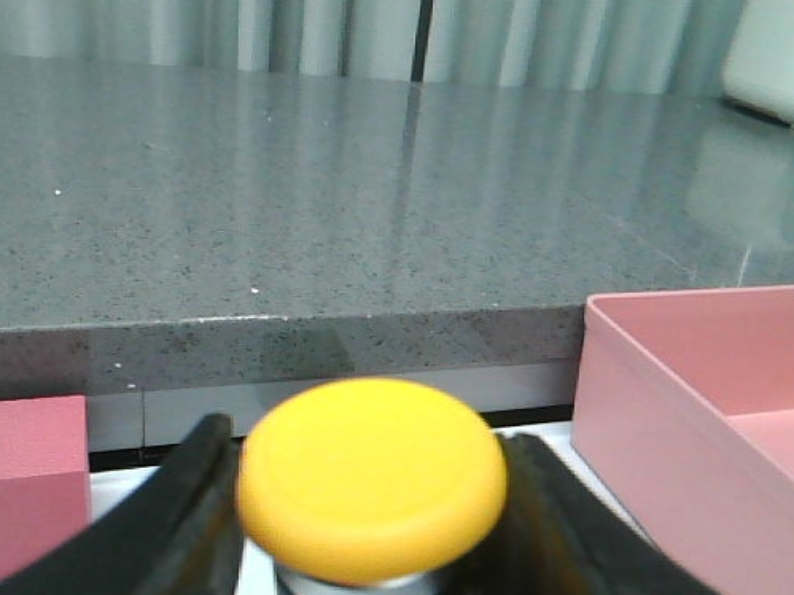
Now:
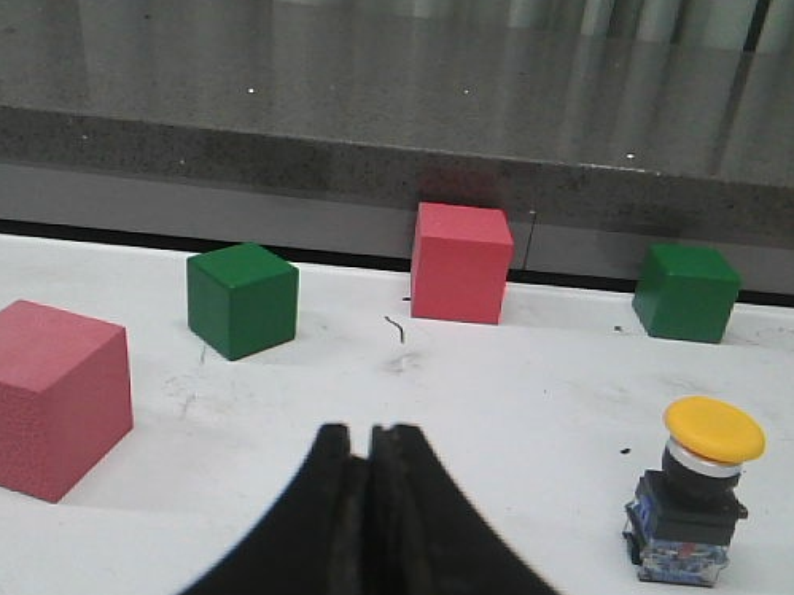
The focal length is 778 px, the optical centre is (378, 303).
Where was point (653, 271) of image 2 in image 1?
hidden
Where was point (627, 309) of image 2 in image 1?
hidden
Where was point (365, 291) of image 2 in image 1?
out of view
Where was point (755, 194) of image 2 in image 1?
[404, 325]
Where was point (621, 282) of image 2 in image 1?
hidden
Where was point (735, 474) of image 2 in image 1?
out of view
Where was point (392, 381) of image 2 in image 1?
out of view
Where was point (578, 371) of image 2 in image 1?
out of view
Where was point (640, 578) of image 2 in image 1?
out of view
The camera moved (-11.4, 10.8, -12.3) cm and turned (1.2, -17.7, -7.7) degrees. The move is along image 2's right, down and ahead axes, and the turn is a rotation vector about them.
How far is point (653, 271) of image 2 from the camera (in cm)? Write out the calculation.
Same point in image 1: hidden, so can't triangulate
Estimated depth ~ 53.2 cm
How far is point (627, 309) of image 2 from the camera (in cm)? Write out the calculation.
Same point in image 1: hidden, so can't triangulate
Estimated depth ~ 56.1 cm
